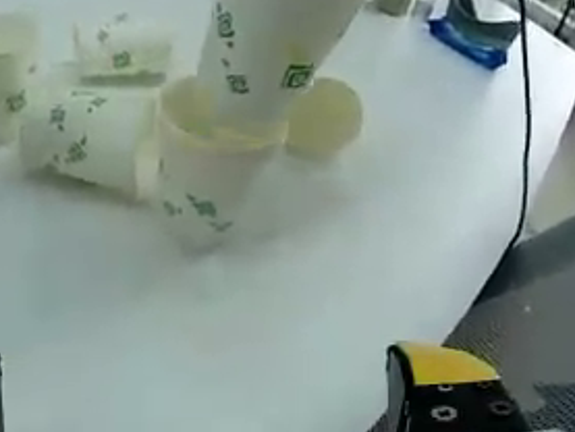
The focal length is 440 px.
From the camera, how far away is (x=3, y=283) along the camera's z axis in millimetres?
211

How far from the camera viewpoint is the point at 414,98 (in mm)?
548

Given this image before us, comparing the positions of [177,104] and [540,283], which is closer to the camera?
[177,104]

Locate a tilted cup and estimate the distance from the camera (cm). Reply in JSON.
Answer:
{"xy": [275, 38], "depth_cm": 18.2}

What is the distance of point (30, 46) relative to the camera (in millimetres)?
243

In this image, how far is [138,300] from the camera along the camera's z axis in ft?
0.785

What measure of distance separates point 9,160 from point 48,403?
184 mm

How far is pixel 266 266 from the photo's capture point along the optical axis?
0.943 ft

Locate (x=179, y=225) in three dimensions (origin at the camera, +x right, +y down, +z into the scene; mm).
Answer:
(-66, 6, 267)

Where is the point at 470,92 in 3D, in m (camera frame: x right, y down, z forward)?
(0.300, -0.182, 0.642)

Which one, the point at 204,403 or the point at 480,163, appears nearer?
the point at 204,403

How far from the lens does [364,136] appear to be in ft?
1.440

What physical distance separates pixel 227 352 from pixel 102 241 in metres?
0.103

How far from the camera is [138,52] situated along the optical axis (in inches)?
14.04

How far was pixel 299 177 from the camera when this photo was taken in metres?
0.361

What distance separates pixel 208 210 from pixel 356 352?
0.126m

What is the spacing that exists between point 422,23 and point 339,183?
0.664 metres

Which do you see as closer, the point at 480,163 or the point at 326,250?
the point at 326,250
